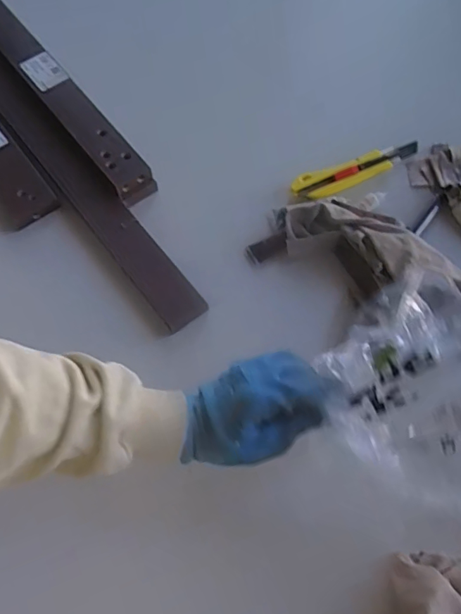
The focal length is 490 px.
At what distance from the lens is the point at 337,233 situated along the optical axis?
0.574 meters

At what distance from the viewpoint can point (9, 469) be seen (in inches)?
14.14

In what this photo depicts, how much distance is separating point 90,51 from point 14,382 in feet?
4.519

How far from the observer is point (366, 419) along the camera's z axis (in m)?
0.438

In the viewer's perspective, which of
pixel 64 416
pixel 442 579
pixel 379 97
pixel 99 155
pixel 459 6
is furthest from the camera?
pixel 379 97

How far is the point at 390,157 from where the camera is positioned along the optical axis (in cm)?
63.6

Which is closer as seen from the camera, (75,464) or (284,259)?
(75,464)

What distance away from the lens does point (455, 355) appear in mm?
436

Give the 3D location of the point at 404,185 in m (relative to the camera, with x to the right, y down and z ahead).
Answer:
(0.224, -0.157, 0.632)

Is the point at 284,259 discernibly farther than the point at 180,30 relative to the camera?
No

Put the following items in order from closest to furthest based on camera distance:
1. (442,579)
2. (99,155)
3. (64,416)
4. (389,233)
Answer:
(64,416), (442,579), (389,233), (99,155)

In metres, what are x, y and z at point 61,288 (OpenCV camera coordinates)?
(-0.378, -0.040, 1.097)

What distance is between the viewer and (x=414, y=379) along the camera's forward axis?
0.437 m

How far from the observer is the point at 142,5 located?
1.381 meters

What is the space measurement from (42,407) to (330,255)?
1.189ft

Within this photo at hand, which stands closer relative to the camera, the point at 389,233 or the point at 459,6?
the point at 389,233

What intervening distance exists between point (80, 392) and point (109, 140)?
37.5 centimetres

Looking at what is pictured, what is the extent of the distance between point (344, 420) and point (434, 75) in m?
1.822

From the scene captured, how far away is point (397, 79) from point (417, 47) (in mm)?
126

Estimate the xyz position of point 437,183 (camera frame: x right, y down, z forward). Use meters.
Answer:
(0.262, -0.157, 0.623)

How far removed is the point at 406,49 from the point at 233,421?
1884 millimetres

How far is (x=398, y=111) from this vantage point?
1953mm

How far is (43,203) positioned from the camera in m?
0.624
